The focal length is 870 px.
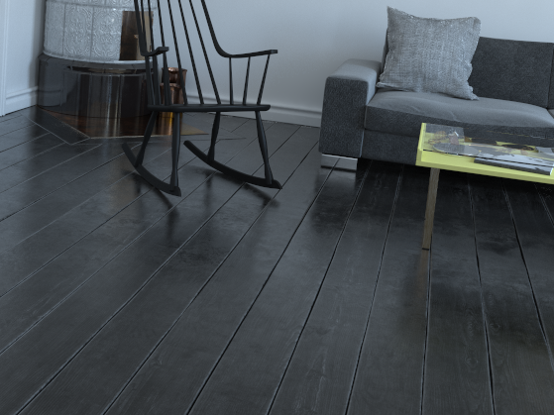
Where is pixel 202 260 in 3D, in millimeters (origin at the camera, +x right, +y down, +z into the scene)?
(-257, 181, 3046)

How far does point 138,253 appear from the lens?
10.0 feet

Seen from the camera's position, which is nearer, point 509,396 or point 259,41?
point 509,396

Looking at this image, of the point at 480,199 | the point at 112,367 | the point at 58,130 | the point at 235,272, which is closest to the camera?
the point at 112,367

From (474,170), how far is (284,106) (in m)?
2.58

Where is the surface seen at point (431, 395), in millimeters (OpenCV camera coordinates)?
(383, 462, 2290)

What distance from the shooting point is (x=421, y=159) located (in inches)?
130

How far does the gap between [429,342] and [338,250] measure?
0.78 metres

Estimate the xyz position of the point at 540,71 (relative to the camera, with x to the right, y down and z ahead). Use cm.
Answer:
(149, -77, 498)

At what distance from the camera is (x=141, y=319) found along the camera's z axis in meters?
2.53

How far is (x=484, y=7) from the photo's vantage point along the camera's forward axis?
533 cm

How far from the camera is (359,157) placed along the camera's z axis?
192 inches

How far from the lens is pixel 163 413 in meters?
2.06

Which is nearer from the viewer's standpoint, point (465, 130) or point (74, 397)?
point (74, 397)

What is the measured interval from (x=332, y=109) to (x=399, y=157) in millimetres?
421

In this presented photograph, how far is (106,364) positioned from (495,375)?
1.02m

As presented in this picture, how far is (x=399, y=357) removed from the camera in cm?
248

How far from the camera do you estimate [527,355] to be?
259cm

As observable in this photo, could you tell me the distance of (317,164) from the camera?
4642 millimetres

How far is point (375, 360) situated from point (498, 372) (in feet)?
1.08

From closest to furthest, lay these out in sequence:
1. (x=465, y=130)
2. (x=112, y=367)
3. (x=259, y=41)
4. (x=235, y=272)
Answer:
(x=112, y=367) → (x=235, y=272) → (x=259, y=41) → (x=465, y=130)

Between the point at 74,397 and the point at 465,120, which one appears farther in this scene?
the point at 465,120

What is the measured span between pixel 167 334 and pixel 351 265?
2.99 feet
